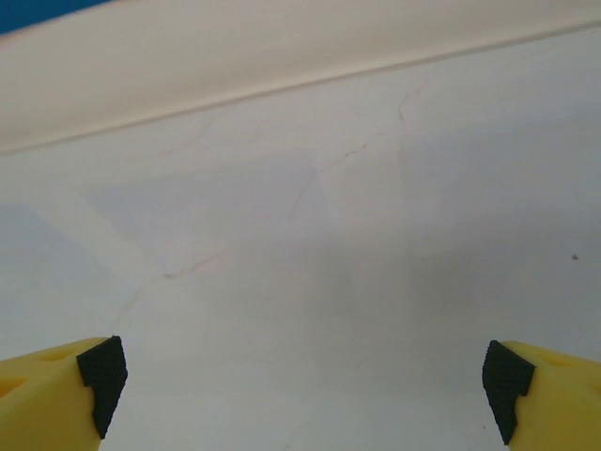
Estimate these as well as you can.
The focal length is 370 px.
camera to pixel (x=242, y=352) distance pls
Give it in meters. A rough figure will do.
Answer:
0.25
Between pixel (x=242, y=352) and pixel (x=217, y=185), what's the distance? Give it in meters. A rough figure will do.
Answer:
0.17
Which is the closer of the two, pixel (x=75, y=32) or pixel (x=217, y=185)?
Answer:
pixel (x=217, y=185)
